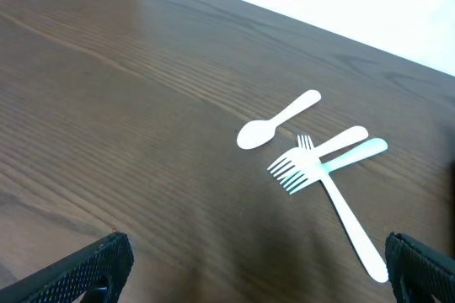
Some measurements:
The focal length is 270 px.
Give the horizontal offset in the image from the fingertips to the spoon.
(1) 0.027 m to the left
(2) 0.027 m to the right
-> (2) 0.027 m to the right
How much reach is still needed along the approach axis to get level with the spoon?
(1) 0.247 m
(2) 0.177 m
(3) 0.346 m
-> (1) 0.247 m
